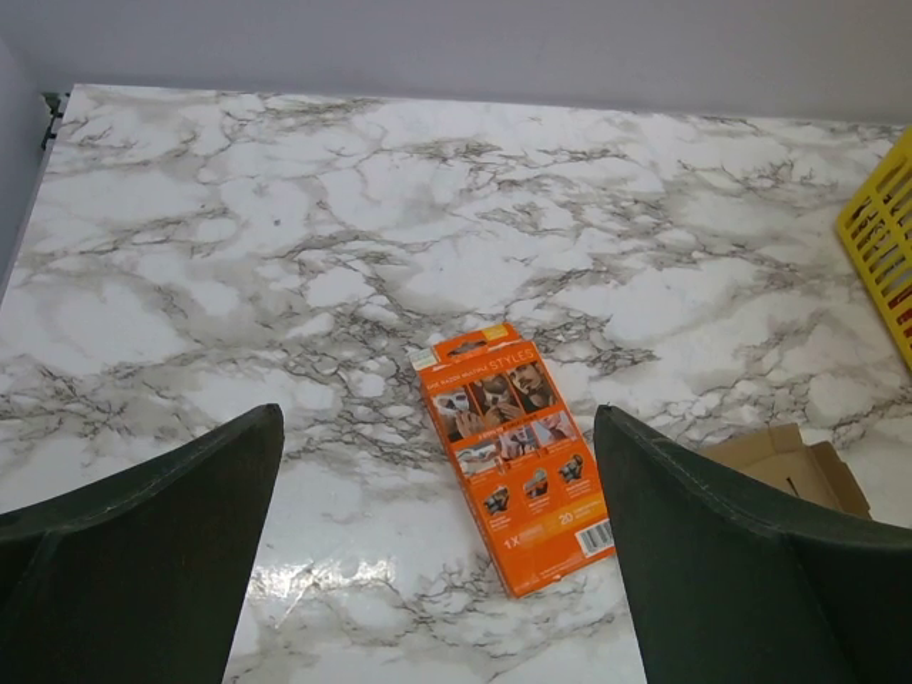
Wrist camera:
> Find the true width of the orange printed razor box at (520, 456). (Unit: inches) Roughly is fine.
Looks like 4 in.
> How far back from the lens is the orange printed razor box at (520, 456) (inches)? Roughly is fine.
Around 16 in.
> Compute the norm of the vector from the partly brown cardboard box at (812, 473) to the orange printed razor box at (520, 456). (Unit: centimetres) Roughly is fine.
Roughly 25 cm in a straight line.
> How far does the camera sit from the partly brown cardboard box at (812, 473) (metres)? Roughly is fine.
Approximately 0.46 m.
